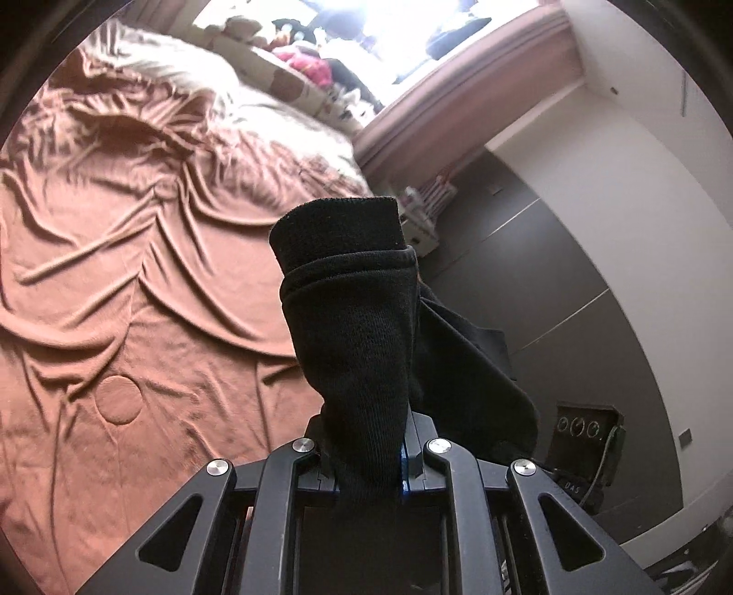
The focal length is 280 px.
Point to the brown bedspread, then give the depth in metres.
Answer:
(138, 284), 0.262 metres

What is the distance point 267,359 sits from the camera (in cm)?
35.4

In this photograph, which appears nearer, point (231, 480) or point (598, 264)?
point (231, 480)

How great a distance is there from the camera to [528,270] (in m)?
1.39

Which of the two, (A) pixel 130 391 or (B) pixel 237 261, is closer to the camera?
(A) pixel 130 391

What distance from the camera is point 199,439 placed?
232mm

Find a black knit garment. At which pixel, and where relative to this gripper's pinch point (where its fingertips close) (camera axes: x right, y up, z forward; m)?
[362, 339], offset (-0.001, 0.029, -0.050)

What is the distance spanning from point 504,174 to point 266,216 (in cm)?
171.0

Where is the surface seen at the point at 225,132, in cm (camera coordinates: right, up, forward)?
(-38.3, 49.5, 56.6)

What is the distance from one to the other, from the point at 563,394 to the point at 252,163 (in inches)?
62.09

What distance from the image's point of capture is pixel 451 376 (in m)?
0.16

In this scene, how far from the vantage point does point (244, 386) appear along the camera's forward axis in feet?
1.01

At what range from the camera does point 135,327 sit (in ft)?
0.78

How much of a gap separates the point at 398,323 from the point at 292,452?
52 mm

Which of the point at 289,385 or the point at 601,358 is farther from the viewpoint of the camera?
the point at 601,358

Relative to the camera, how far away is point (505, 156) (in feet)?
5.15

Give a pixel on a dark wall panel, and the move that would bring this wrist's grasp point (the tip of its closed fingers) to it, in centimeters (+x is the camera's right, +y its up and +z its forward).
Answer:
(550, 284), offset (98.6, 21.5, 116.4)

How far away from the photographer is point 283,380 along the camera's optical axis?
354mm

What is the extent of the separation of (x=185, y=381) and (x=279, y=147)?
0.78m

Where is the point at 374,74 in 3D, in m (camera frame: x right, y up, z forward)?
(0.043, 1.769, 1.485)
